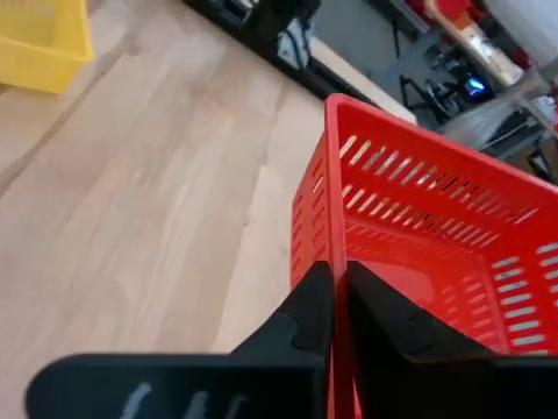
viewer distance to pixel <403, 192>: 0.184 meters.
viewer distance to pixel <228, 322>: 0.326 meters.
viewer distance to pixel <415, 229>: 0.203 meters.
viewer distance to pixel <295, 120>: 0.542 meters.
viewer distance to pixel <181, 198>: 0.365 meters.
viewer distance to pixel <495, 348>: 0.191 meters.
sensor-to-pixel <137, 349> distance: 0.276 meters.
